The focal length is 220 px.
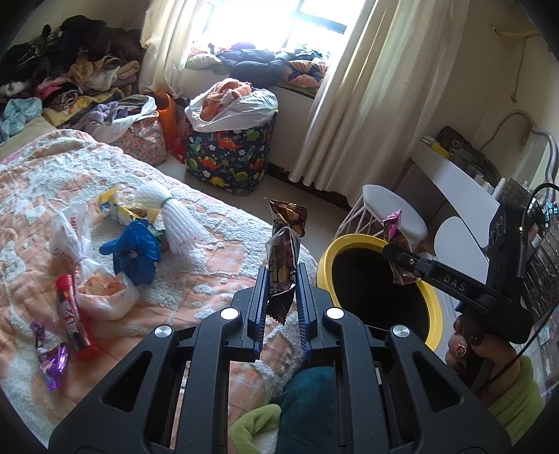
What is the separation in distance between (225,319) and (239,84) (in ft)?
3.975

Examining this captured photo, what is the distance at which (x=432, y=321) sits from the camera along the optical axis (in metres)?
0.297

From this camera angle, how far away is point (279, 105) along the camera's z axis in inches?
49.60

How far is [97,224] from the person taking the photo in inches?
9.33

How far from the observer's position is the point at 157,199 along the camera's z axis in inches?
10.40

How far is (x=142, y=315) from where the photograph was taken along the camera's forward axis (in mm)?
186

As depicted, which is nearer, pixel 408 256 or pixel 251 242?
pixel 408 256

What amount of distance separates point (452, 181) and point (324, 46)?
1.688 m

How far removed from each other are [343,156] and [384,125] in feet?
1.078

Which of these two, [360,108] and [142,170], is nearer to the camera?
[142,170]

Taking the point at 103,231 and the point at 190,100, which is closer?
the point at 103,231

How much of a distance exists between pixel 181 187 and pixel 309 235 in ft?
3.033

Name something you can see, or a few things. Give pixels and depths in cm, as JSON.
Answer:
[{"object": "brown wrapper", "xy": [285, 240], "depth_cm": 12.5}, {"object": "white desk", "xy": [450, 174], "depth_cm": 71.1}]

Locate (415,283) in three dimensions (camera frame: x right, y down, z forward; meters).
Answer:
(0.291, 0.130, 0.379)

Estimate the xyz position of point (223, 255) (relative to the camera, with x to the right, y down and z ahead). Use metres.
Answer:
(-0.080, 0.048, 0.300)

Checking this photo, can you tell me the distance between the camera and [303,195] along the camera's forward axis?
1.502 meters

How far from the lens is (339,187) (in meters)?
1.425

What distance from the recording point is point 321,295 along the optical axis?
0.297 feet
